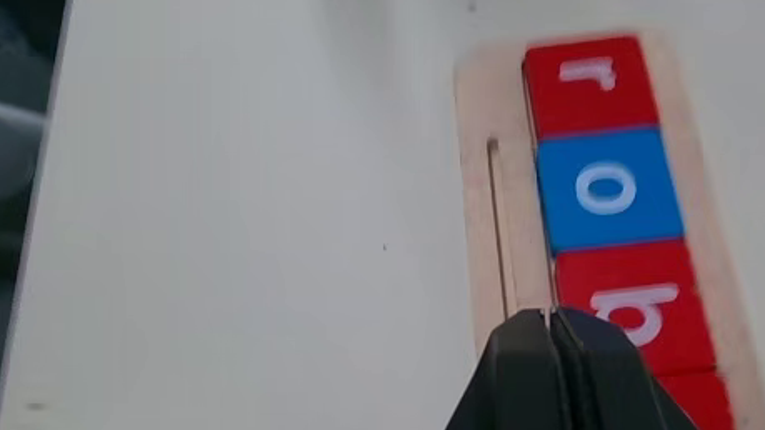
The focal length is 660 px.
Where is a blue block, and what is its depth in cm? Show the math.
Pixel: (607, 185)
Endpoints: (542, 197), (670, 181)
Size in pixels = sqrt((670 - 542)**2 + (197 - 181)**2) = 129 px
True size ~ 2.9 cm
Distance = focal length * true size / size in pixels = 660 * 2.9 / 129 = 14.8 cm
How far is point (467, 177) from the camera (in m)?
0.174
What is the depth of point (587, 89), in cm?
15.8
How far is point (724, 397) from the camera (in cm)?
12.9
